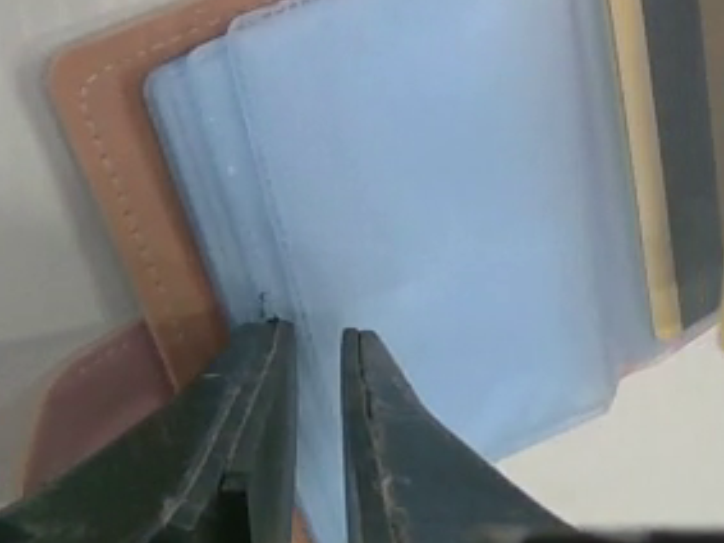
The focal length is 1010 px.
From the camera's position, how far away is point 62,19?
129 millimetres

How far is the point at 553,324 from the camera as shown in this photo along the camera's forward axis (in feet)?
0.62

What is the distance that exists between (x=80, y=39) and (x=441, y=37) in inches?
2.14

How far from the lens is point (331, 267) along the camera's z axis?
0.16 m

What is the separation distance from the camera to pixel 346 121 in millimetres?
150

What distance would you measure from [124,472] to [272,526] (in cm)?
4.7

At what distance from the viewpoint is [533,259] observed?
0.588 ft

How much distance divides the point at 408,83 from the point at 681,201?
68 millimetres

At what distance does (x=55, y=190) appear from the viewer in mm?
136

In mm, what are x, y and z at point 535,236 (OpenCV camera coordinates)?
(31, -6, 178)

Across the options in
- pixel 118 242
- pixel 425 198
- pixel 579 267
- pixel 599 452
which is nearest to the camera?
pixel 118 242

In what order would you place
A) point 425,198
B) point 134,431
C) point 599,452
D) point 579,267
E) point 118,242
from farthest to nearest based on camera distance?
point 599,452 → point 579,267 → point 425,198 → point 118,242 → point 134,431

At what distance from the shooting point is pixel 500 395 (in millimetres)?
187

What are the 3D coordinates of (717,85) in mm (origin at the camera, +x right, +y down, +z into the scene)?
(66, -34, 185)

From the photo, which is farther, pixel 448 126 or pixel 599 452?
pixel 599 452

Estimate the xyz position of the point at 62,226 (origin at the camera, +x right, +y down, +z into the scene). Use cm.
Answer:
(-4.2, -0.6, 13.9)

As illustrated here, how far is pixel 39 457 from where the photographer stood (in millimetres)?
149

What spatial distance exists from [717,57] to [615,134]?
0.083 ft

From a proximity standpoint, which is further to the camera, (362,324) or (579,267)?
(579,267)

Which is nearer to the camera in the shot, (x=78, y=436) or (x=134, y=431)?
(x=134, y=431)

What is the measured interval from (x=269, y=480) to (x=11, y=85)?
6.1 cm

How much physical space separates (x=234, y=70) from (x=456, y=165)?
0.141ft

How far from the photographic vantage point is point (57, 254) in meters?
0.14
